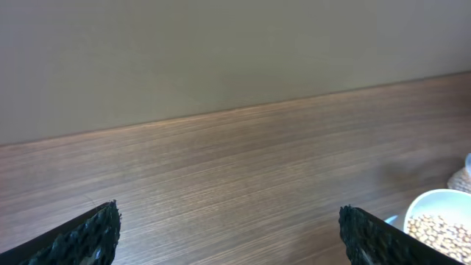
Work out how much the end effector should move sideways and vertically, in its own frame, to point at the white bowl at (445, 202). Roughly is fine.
The in-plane displacement from the gripper axis to the white bowl at (445, 202) amounts to 27 cm to the right and 14 cm down.
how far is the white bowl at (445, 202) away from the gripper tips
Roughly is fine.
The gap from the gripper tips to the white bowl at (445, 202) is around 35 cm.
